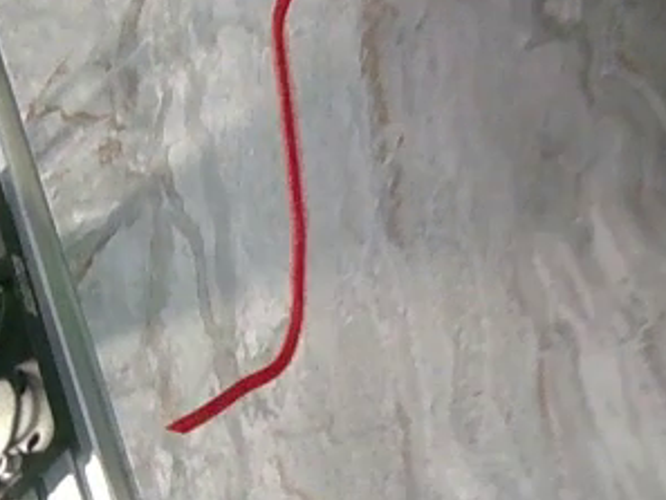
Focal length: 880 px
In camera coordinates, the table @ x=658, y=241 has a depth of 0.267 m.
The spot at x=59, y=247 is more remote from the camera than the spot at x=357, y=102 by 0.125 m.
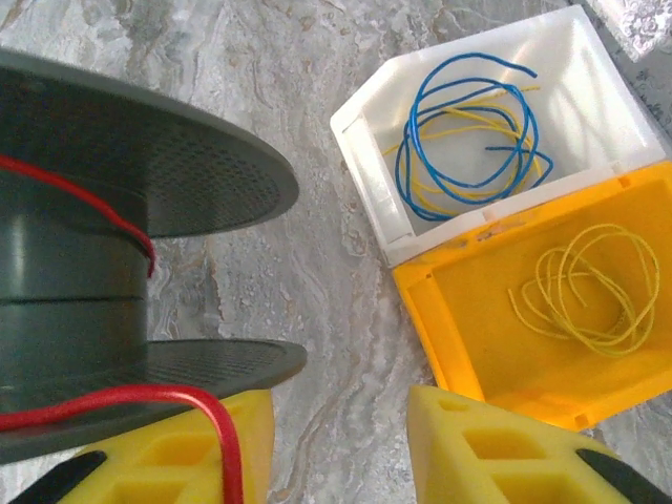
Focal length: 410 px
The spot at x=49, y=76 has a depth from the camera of 0.074 m.
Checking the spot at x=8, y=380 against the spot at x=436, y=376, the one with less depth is the spot at x=8, y=380.
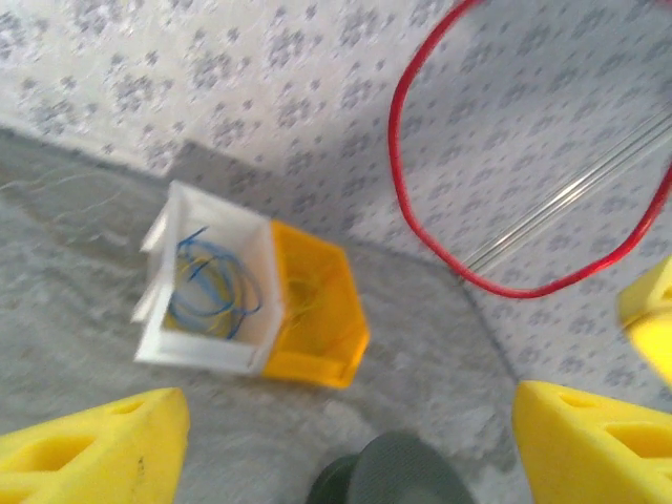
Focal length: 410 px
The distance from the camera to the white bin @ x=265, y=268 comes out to 0.451 m.
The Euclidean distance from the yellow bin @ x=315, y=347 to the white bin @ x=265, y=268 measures 0.137 m.
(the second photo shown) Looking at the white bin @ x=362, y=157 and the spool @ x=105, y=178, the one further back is the white bin.
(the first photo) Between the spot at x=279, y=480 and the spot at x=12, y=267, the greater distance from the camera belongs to the spot at x=12, y=267.
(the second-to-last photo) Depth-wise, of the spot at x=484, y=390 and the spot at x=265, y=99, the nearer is the spot at x=484, y=390.
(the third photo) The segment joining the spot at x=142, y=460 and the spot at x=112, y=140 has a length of 0.499 m.
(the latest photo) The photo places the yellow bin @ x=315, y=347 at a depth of 0.526 m.
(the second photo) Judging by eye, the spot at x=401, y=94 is 0.284 m from the camera.
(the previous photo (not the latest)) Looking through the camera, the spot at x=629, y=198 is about 0.265 m away.
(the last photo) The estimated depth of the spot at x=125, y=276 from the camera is 0.415 m.
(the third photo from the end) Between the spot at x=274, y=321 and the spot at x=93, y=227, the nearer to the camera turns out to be the spot at x=274, y=321.
